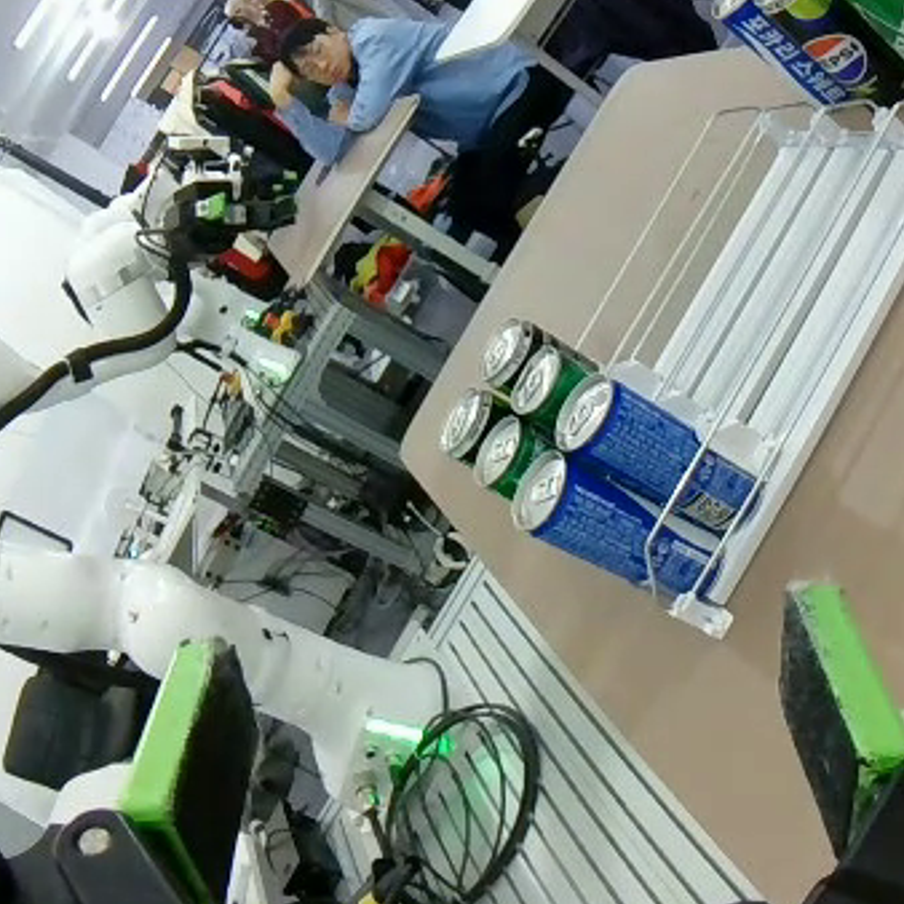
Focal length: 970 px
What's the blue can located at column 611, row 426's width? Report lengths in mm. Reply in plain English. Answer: The span of the blue can located at column 611, row 426 from edge to edge is 50 millimeters.
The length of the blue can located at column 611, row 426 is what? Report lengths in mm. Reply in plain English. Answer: Judging from the image, the blue can located at column 611, row 426 is about 132 millimeters long.
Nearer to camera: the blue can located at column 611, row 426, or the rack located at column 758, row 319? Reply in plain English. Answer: In this photo, of the blue can located at column 611, row 426 and the rack located at column 758, row 319, the one closer to the camera is the blue can.
